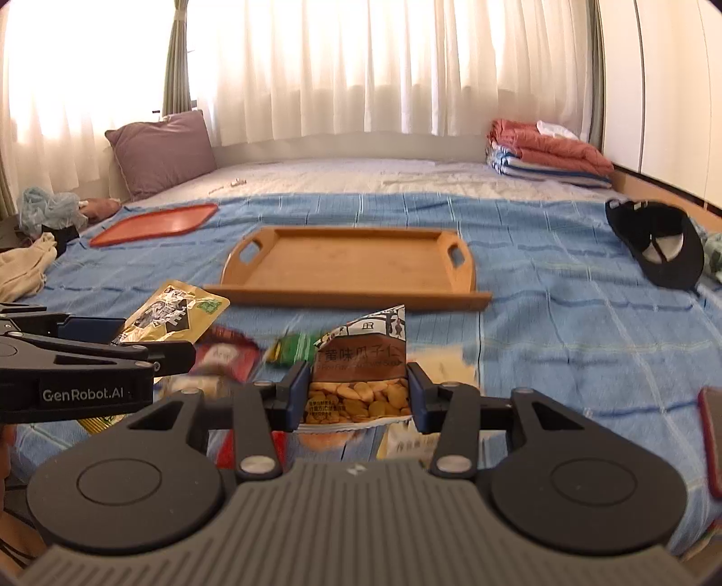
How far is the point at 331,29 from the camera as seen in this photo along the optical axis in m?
1.341

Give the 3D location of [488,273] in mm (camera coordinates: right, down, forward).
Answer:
(201, -22, 487)

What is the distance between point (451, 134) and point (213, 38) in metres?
1.446

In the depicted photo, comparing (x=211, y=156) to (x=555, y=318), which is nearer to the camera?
(x=555, y=318)

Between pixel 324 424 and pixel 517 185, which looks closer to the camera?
pixel 324 424

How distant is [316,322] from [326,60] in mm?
1600

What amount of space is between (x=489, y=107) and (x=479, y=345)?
1591mm

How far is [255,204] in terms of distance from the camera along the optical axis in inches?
34.36

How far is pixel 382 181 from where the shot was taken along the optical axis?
1.133 meters

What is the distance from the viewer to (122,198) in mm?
1224

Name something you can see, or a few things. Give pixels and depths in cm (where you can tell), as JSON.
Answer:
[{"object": "orange lid-like tray", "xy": [156, 223], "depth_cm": 81.1}, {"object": "black cap", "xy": [659, 244]}, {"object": "empty wooden tray", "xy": [352, 262], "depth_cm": 52.6}]

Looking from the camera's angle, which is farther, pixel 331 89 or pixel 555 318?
pixel 331 89

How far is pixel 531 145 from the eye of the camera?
1160 mm

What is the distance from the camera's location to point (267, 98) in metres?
1.564

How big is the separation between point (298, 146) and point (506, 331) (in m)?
1.627

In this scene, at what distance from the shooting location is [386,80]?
4.765 ft

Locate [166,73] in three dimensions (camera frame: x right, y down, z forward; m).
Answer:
(-1.032, -1.160, 1.329)

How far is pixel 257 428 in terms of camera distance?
0.070 metres
